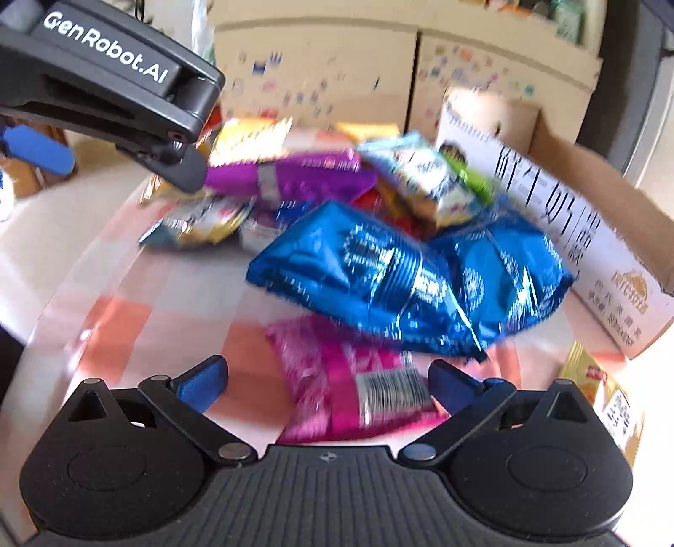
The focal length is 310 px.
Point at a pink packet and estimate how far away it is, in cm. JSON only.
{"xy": [349, 390], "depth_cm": 12.0}
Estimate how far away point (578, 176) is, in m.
0.288
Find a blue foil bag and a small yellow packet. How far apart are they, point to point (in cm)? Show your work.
Blue foil bag: pixel (347, 266), depth ≈ 10.3 cm
Small yellow packet: pixel (359, 134), depth ≈ 21.2 cm
Difference across the image ≈ 10.9 cm
Depth difference = 21.2 − 10.3 = 10.9 cm
Straight-line distance = √(difference across the image² + depth difference²) = √(10.9² + 10.9²) = 15.4 cm
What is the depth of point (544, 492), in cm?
3.7
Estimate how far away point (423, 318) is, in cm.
10.9
